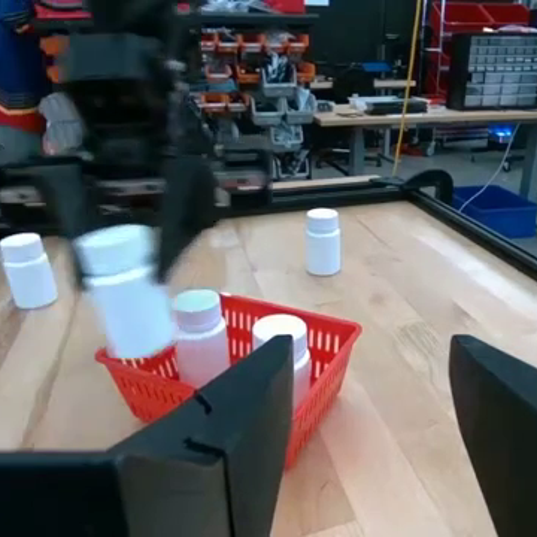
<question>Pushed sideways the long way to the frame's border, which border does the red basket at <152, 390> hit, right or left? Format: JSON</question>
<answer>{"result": "right"}</answer>
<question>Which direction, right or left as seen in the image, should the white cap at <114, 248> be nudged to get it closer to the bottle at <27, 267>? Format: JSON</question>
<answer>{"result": "left"}</answer>
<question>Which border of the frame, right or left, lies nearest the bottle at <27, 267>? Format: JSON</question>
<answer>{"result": "left"}</answer>
